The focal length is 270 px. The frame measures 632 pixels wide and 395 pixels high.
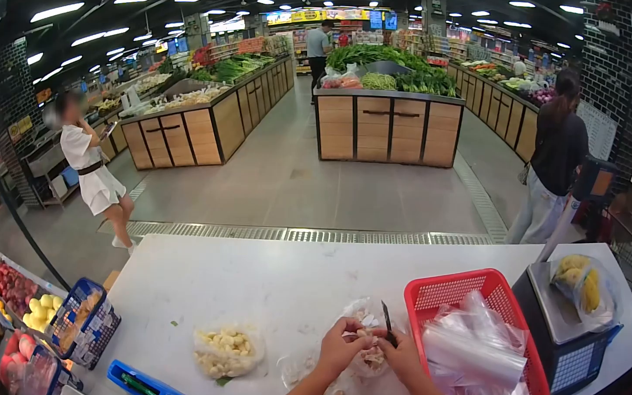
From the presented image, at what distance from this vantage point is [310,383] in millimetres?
320

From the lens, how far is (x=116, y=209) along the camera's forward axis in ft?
5.337

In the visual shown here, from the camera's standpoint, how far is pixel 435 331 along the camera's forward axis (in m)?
0.516

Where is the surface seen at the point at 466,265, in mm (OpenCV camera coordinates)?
(498, 213, 762)

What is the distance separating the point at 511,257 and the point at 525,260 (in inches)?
2.61

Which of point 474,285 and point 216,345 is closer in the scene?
point 216,345

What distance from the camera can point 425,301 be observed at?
0.597 m

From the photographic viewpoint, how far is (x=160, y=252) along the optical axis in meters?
0.842

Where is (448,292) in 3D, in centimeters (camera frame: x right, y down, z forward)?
(35.1, 24.1, 61.3)

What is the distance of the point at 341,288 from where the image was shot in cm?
70.6

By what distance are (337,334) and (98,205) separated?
6.065 feet

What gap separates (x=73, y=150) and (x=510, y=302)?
2.228m

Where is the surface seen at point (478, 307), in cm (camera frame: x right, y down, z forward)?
(42.4, 27.1, 55.6)

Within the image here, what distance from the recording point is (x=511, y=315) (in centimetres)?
48.6

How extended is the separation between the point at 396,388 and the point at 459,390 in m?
0.152

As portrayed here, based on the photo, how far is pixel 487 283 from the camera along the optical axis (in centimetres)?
58.4

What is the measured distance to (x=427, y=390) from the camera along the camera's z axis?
0.319 metres

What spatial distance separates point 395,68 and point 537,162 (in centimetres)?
206.3

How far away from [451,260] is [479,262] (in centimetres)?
11.0
